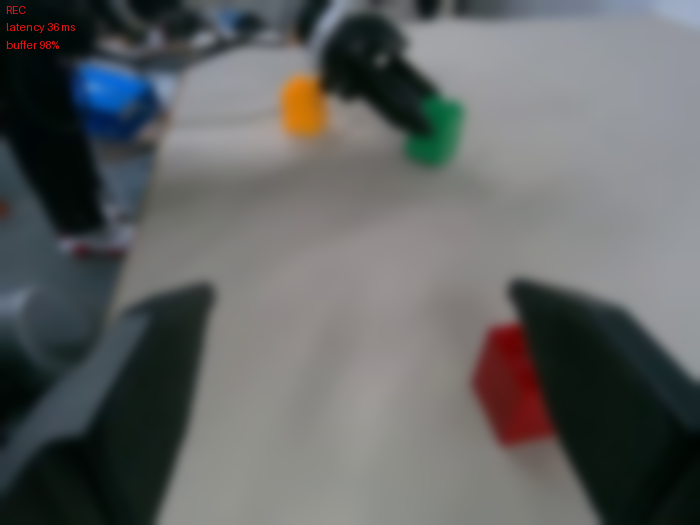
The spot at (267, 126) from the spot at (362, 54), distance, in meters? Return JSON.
{"value_m": 0.124}
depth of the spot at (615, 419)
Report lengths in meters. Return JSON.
{"value_m": 0.067}
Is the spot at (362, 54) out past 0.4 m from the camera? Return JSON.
{"value": false}
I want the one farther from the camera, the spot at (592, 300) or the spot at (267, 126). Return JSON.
{"value": "spot at (267, 126)"}
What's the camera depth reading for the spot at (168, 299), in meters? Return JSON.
{"value_m": 0.084}
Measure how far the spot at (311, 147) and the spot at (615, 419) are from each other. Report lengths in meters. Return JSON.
{"value_m": 0.322}
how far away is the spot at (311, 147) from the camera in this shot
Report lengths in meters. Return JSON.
{"value_m": 0.357}
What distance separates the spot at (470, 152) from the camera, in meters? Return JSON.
{"value_m": 0.354}
